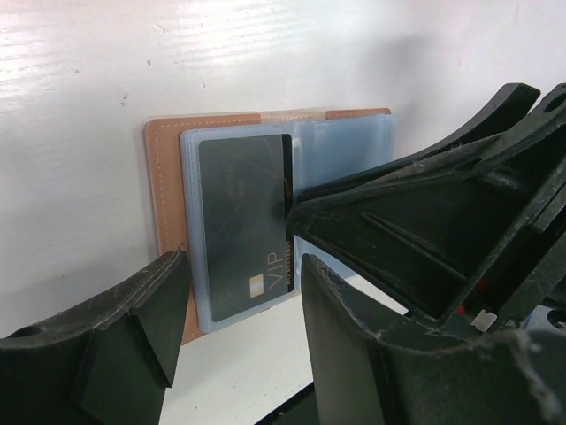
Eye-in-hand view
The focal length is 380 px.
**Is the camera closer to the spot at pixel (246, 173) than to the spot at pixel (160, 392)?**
Nope.

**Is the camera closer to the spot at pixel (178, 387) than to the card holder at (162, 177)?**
Nope.

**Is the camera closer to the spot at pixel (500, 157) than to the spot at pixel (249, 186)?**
Yep.

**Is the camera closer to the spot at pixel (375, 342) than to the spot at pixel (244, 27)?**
Yep.

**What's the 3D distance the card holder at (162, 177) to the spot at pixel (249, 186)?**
4.1 cm.

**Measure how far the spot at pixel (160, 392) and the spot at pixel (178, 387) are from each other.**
8.9 cm.

